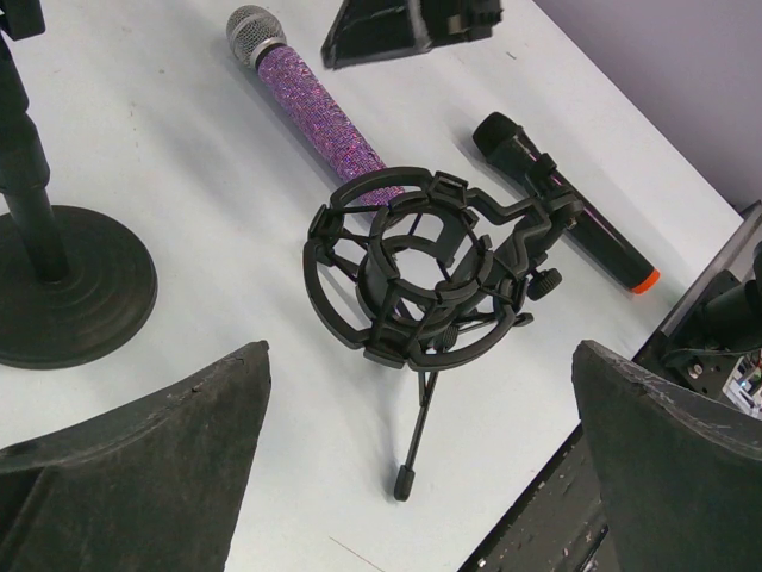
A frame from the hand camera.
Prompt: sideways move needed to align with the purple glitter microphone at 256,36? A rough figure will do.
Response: My estimate is 14 centimeters to the left.

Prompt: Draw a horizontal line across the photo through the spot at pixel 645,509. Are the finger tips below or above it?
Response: The finger tips appear above the spot at pixel 645,509 in the photo.

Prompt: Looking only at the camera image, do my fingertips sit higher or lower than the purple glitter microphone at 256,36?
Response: The fingertips are lower in the camera image.

